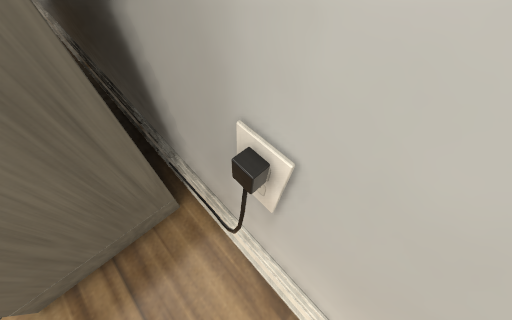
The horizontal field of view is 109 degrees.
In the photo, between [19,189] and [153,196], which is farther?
[153,196]

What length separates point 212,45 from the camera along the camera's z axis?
0.476ft

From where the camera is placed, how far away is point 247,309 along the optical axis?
1.556 feet

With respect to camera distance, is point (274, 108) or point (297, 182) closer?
point (274, 108)

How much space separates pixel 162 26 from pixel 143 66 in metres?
0.156

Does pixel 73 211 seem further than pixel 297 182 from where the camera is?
Yes

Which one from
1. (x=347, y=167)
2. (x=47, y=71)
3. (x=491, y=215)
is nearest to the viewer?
(x=491, y=215)

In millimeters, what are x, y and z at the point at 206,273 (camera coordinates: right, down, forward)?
(-138, 317, 512)

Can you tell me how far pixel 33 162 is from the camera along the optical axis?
0.250m

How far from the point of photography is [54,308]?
0.447 metres

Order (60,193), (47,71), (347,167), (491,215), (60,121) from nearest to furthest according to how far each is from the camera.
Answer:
(491,215) → (347,167) → (47,71) → (60,121) → (60,193)

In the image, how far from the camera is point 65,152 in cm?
27.0

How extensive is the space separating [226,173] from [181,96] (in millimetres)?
134

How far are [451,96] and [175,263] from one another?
24.76 inches

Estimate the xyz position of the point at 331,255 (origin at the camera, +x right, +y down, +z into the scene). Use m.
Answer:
(0.082, 0.104, 0.199)

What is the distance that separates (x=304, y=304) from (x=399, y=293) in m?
0.297

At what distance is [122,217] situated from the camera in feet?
1.452

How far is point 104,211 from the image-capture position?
1.283ft

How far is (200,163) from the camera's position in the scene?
404 mm

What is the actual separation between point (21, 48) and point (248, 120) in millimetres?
242

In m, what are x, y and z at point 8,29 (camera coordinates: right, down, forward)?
(-0.233, -0.123, 0.172)

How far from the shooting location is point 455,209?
8.4 centimetres

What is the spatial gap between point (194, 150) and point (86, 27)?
0.460 metres
